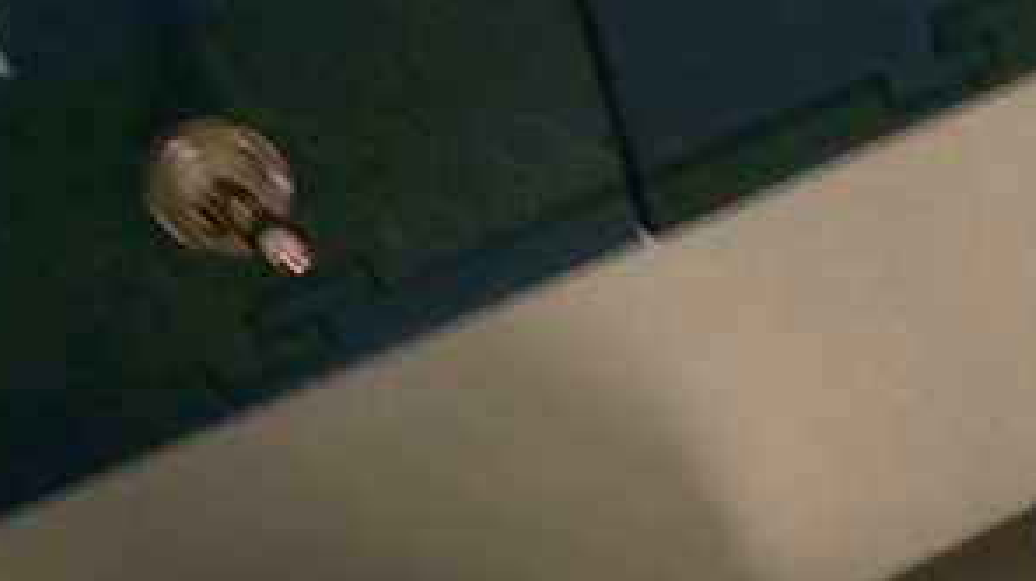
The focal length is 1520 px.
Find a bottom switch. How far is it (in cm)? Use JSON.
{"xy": [218, 194], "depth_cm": 18.6}
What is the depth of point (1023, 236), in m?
0.347
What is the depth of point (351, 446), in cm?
32.4
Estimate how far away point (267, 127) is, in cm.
18.5
